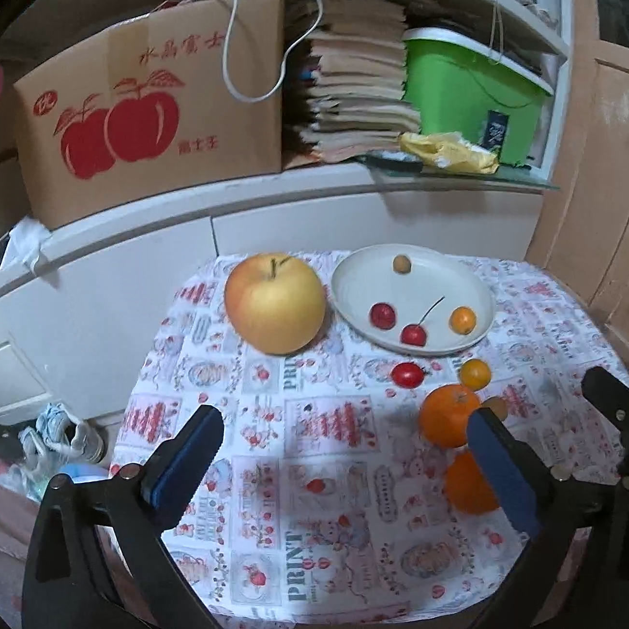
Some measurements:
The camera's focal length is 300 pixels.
**The small orange fruit at (463, 320) would end up on which side, right or left, if the picture were turned through 360°?**
right

**If the image were rotated a full 360 degrees, which side would the cardboard apple box at (151, 112) be on, right or left?**
left

**Which side of the yellow bag at (446, 150) would you tap to send it toward the middle of the picture, left or right?**
right

